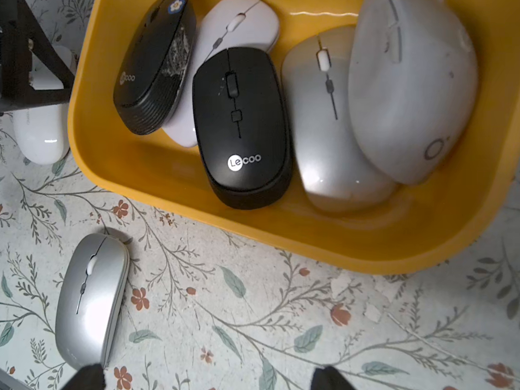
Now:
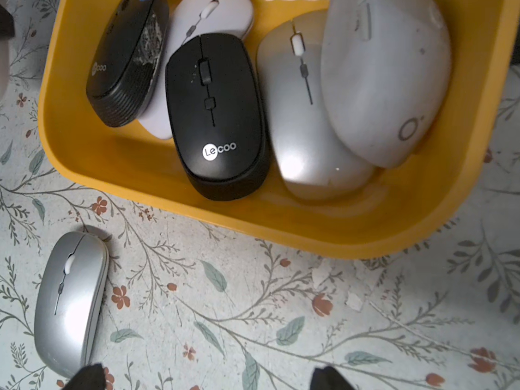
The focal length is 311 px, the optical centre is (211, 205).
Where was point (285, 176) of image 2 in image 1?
[307, 187]
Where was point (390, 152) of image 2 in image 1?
[414, 170]
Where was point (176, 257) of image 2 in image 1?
[195, 262]
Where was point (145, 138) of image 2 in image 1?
[169, 146]
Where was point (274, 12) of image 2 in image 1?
[299, 26]
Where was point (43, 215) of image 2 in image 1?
[64, 215]
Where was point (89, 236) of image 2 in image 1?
[110, 238]
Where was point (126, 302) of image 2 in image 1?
[145, 304]
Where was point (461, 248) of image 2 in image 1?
[481, 265]
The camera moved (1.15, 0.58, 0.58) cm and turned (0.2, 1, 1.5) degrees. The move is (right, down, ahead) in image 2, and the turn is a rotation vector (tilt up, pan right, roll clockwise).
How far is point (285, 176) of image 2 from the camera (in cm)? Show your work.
In image 1: (307, 187)
Lens distortion: small
Corrected for the turn = (307, 187) rotated by (-0.2, -1, -1.5) degrees = (301, 186)
Disparity in x = 301 − 285 = 16 px
Pixels from centre = 301 − 211 = 90 px
Depth = (focal length × move right − pixels from centre × move ahead) / disparity = (311 × 1.15 − 90 × 0.58) / 16 = (357.65 − 52.2) / 16 = 305.45 / 16 = 19.1 cm
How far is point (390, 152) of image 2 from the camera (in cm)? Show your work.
In image 1: (414, 170)
Lens distortion: small
Corrected for the turn = (414, 170) rotated by (-0.2, -1, -1.5) degrees = (405, 166)
Disparity in x = 405 − 390 = 15 px
Pixels from centre = 405 − 211 = 194 px
Depth = (focal length × move right − pixels from centre × move ahead) / disparity = (311 × 1.15 − 194 × 0.58) / 15 = (357.65 − 112.52) / 15 = 245.13 / 15 = 16.3 cm
